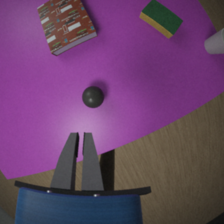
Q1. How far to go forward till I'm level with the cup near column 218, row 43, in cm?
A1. 19.0cm

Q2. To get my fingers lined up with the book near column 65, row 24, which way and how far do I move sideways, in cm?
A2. 7.2cm to the left

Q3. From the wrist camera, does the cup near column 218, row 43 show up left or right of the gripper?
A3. right

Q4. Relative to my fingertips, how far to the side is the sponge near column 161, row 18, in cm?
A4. 18.5cm to the right

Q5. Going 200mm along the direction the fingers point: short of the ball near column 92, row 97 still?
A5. no

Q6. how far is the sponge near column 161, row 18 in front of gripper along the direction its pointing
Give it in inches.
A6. 10.4in

